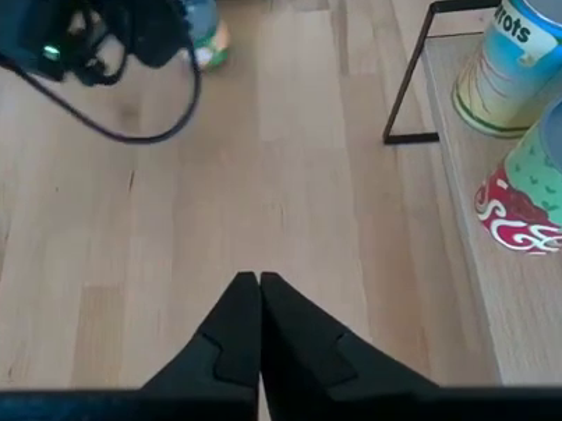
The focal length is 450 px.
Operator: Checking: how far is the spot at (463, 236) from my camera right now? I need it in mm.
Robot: 318 mm
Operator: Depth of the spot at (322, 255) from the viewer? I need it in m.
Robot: 0.458 m
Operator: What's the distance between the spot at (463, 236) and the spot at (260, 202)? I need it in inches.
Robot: 8.6 in
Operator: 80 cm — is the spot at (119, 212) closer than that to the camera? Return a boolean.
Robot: true
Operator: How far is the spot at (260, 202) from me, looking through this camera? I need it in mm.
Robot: 481 mm
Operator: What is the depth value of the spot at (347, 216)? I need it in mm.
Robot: 475 mm
